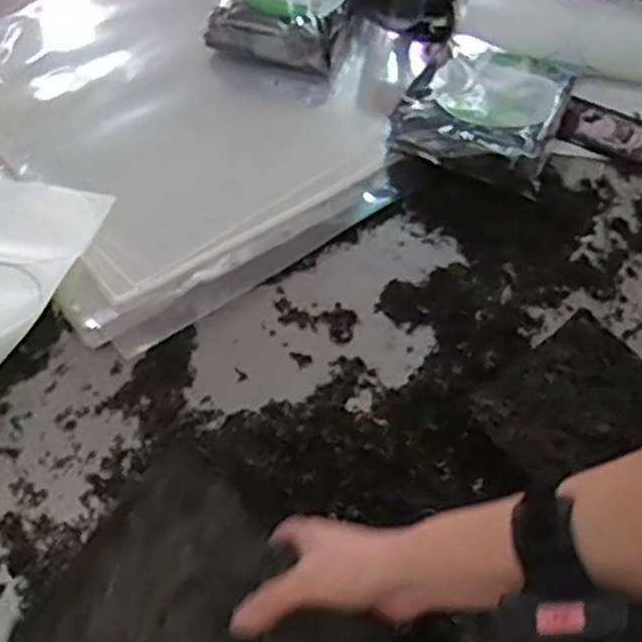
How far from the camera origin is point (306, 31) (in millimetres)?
1064

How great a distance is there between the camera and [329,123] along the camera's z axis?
106.0 centimetres

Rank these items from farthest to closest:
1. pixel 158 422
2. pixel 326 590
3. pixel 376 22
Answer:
pixel 376 22 > pixel 158 422 > pixel 326 590

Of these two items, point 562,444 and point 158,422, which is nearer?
point 562,444

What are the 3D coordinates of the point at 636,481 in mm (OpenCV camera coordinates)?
(172, 87, 425)

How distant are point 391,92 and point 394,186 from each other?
240 mm

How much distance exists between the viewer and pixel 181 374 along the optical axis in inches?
32.81

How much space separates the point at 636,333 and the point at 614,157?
28.8cm

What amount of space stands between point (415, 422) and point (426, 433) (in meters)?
0.017

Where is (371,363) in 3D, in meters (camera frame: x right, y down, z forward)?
(0.054, 0.046, 0.839)

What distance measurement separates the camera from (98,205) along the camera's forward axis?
94.8 cm

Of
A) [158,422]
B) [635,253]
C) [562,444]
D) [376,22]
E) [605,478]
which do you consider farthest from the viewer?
[376,22]

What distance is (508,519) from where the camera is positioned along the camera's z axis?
464 mm

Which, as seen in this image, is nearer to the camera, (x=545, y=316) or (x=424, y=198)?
(x=545, y=316)

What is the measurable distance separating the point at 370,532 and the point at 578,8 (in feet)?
2.883

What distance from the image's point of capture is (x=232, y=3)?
3.520 feet

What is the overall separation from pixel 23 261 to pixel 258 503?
1.304ft

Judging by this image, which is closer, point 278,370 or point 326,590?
point 326,590

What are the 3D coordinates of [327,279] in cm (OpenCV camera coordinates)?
(0.8, -4.8, 90.2)

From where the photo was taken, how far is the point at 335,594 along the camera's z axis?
1.623 feet

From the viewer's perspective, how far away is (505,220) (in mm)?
992

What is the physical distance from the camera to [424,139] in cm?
94.6

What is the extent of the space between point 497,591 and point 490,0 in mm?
926
